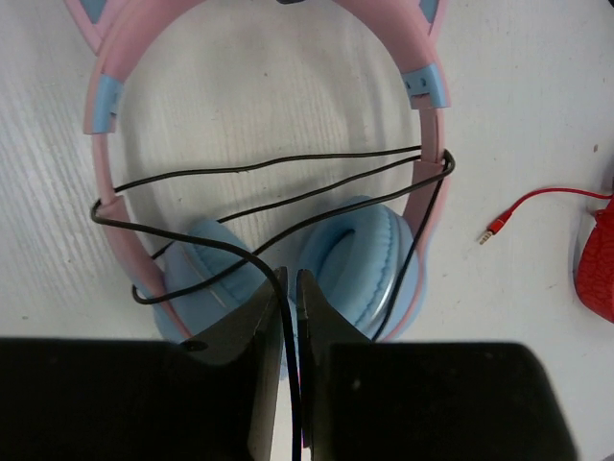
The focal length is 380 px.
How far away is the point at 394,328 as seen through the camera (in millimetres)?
187

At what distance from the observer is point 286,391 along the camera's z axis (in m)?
0.271

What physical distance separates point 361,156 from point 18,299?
212mm

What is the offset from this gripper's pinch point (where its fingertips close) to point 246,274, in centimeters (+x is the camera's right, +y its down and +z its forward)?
(-2.1, 0.0, 1.9)

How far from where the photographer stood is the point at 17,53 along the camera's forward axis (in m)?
0.173

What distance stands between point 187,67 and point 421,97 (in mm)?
125

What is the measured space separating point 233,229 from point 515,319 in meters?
0.271

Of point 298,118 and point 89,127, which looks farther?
point 298,118

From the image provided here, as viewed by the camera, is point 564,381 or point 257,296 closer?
point 257,296

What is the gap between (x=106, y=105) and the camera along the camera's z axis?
0.146 m

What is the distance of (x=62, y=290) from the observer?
0.666 ft

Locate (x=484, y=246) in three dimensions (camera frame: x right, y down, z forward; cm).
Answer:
(14.5, 0.8, 30.5)

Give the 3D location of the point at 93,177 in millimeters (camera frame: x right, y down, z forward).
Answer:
(-112, -31, 196)

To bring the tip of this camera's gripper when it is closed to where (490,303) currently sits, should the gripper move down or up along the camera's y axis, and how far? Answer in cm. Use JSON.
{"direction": "down", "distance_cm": 4.2}

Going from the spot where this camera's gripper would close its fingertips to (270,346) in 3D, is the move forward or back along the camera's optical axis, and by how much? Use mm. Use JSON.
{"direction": "back", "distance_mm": 61}

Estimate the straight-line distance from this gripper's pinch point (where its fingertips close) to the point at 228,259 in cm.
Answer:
3.8

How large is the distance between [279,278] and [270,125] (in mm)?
117

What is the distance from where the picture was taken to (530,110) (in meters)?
0.289

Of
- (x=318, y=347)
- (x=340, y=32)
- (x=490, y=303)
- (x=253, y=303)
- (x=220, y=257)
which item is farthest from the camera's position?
(x=490, y=303)

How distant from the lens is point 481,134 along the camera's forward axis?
0.911ft

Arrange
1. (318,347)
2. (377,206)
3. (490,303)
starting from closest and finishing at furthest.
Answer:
(318,347) → (377,206) → (490,303)

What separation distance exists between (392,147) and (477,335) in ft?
0.613

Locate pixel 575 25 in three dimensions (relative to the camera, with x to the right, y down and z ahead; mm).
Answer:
(205, -161, 285)

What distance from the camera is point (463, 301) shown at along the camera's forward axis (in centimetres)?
31.0

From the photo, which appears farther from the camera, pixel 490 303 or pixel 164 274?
pixel 490 303

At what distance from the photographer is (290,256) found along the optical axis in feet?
0.806

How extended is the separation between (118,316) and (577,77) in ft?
1.242
